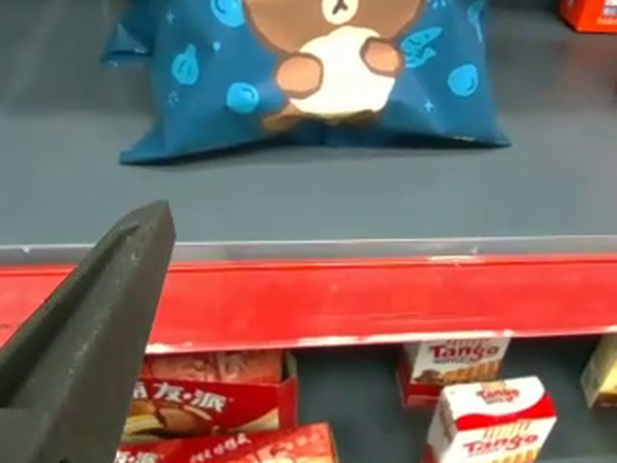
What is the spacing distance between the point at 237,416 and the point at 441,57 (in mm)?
432

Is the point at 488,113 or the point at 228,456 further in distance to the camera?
the point at 228,456

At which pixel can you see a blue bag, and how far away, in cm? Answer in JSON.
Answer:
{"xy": [315, 36], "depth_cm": 30.3}

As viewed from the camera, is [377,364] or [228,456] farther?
[377,364]

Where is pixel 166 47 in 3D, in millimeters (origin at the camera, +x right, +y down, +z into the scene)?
(-67, -88, 305)

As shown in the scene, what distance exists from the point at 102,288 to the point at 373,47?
0.243 m

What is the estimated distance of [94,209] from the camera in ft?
0.956

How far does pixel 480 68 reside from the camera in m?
0.318

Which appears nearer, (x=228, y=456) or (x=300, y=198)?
(x=300, y=198)

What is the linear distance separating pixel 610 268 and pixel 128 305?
0.825ft

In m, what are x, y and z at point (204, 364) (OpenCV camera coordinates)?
(-0.098, 0.127, 0.598)

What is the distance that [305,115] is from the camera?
1.031ft

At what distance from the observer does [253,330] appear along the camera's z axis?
0.916ft

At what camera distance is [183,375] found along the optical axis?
0.590 m

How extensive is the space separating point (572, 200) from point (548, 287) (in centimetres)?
5.4

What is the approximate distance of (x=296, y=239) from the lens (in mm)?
278

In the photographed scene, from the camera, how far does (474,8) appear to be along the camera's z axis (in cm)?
30.9

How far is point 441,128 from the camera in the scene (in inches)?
12.73
